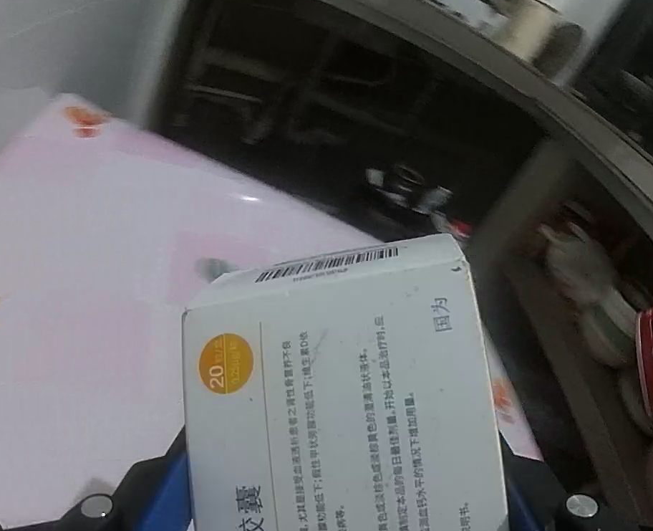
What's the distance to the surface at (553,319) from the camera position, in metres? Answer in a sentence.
Seen from the camera, the surface at (553,319) lies at a depth of 0.902 meters.
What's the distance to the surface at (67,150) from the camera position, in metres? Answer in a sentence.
Seen from the camera, the surface at (67,150) lies at a depth of 0.421 meters.
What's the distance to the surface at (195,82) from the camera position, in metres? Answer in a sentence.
Seen from the camera, the surface at (195,82) lies at a depth of 1.431 meters.
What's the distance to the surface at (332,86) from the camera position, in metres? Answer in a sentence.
Seen from the camera, the surface at (332,86) lies at a depth of 1.353 meters.
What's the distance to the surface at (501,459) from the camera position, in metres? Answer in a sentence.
Seen from the camera, the surface at (501,459) lies at a depth of 0.082 meters.
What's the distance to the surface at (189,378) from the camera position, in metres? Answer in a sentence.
Seen from the camera, the surface at (189,378) lies at a depth of 0.102 meters.
